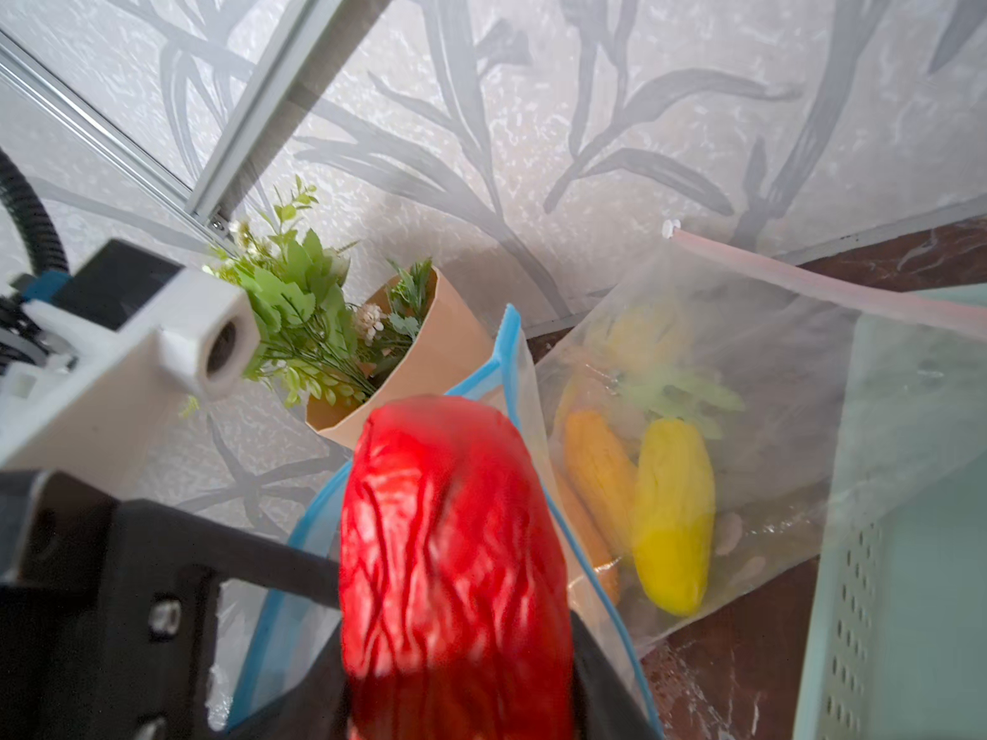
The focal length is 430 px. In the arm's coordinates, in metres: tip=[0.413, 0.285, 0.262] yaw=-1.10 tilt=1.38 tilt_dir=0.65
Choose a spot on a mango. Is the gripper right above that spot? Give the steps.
Mango: pixel (448, 560)
Where the gripper would land: (460, 625)
Gap right in the image ~ 0.019 m, ignoring height (the point only appears left of the landing spot because of the viewpoint)
Gap up in the image ~ -0.002 m
Image right, in the arm's axes = (cos(yaw), sin(yaw)) = (cos(-1.10), sin(-1.10)) = (0.454, -0.891)
Image up, in the arm's axes = (-sin(yaw), cos(yaw)) = (0.891, 0.454)
Move = gap right * image right + gap up * image up = 0.019 * (0.454, -0.891) + (-0.002) * (0.891, 0.454) = (0.007, -0.018) m
Target = tip + move = (0.413, 0.285) + (0.007, -0.018) = (0.420, 0.267) m
Length of the move = sqrt(0.007**2 + (-0.018)**2) = 0.019 m
Lined up (within 0.02 m)? 0.019 < 0.02, so yes
